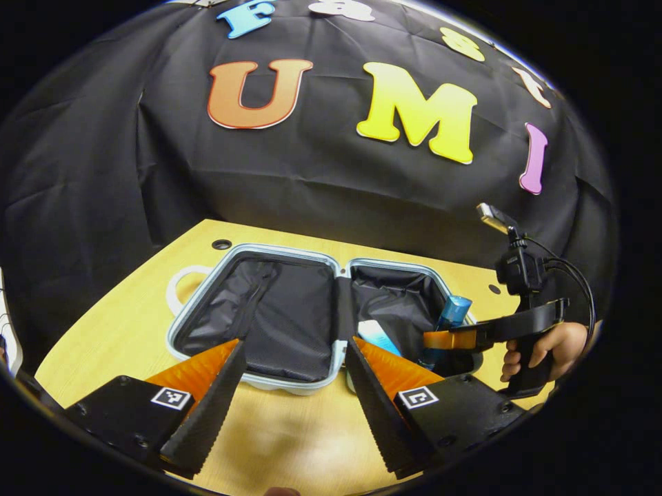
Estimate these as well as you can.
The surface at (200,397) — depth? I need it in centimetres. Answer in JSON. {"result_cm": 6.0}
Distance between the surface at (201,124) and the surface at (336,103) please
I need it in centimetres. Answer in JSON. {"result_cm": 38.2}
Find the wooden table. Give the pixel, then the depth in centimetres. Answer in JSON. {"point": [136, 324], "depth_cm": 22.1}
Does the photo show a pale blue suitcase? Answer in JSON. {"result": true}
